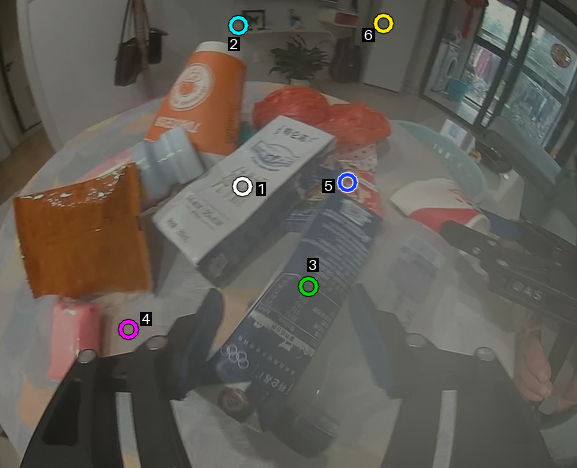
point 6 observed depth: 68.1 inches
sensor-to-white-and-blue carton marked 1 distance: 6.0 inches
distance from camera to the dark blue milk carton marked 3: 4.9 inches
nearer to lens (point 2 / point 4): point 4
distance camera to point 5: 7.8 inches
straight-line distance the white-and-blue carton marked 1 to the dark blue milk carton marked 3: 2.9 inches
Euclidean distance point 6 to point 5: 105.1 inches
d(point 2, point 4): 75.7 inches
